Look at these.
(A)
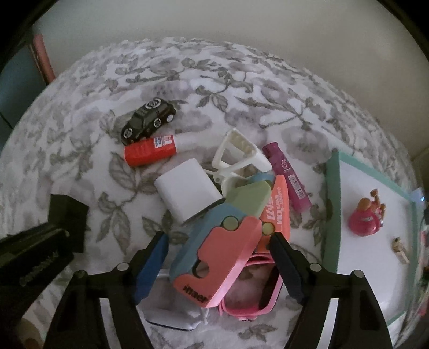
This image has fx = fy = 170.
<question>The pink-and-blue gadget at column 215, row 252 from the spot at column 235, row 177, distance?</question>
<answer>7 cm</answer>
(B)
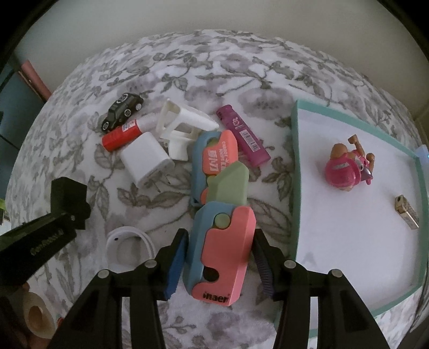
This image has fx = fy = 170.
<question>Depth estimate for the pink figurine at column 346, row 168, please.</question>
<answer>11 cm</answer>
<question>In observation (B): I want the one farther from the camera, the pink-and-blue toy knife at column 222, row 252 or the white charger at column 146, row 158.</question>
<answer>The white charger</answer>
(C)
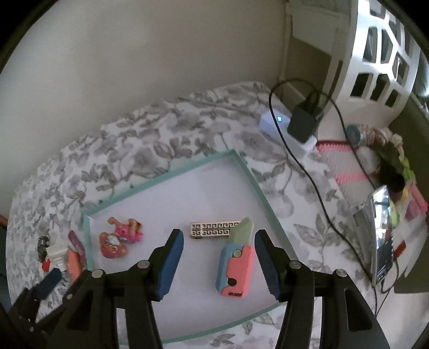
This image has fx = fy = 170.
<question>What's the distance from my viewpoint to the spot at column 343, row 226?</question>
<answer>21 cm</answer>
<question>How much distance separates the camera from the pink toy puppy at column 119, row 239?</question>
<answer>21 cm</answer>
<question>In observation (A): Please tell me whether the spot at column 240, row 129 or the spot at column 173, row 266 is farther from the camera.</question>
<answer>The spot at column 240, row 129</answer>
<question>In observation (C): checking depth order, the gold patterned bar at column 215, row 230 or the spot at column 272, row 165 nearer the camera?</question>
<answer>The gold patterned bar at column 215, row 230</answer>
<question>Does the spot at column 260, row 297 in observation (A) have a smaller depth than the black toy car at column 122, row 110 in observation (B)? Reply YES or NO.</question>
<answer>YES</answer>
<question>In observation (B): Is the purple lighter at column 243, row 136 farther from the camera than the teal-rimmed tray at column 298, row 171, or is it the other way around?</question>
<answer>The purple lighter</answer>
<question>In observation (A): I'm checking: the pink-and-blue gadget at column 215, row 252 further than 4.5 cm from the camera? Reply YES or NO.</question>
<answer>YES</answer>
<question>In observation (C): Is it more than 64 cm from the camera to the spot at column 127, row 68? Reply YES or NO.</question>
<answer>NO</answer>
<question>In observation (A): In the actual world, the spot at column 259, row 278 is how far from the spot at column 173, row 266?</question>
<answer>8 cm</answer>
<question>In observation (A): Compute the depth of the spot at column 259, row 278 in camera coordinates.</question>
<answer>13 cm</answer>
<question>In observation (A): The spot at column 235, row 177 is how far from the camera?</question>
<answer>14 cm</answer>
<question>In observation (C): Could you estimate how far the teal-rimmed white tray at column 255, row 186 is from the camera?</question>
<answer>23 cm</answer>
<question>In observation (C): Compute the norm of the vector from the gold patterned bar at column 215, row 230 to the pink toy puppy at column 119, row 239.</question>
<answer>14 cm</answer>
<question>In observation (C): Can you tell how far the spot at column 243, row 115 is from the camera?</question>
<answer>33 cm</answer>
